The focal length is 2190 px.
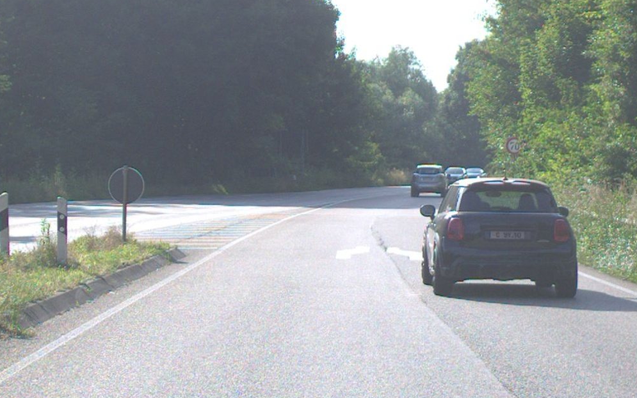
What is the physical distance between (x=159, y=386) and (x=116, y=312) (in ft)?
25.7

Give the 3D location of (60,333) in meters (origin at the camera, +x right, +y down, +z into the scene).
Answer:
(-2.37, 1.23, 20.12)

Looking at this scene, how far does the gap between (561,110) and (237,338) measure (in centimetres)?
4223

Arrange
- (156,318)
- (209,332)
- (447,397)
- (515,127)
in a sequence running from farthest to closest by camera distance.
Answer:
1. (515,127)
2. (156,318)
3. (209,332)
4. (447,397)

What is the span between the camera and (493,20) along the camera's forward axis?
76.7m

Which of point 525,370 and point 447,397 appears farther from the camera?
point 525,370

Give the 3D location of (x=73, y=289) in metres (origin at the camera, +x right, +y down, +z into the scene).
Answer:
(-2.70, 1.00, 24.22)

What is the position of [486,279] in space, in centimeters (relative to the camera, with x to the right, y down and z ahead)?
(193, 92, 2533)

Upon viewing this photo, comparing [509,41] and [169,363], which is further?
[509,41]

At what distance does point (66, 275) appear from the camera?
2668cm

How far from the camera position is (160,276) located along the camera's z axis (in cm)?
3008

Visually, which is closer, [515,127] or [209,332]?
[209,332]

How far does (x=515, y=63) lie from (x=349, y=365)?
192 ft

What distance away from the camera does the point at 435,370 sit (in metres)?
17.3

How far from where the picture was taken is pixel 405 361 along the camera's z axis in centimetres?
1778

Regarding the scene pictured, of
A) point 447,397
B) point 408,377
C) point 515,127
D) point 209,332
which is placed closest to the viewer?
point 447,397

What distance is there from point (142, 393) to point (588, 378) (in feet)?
12.4

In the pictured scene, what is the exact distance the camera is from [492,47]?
248 ft

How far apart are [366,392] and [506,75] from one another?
61971 millimetres

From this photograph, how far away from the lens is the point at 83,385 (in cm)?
1547

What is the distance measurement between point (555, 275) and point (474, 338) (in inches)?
200

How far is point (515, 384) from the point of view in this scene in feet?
53.0

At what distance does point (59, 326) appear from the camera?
20813 mm
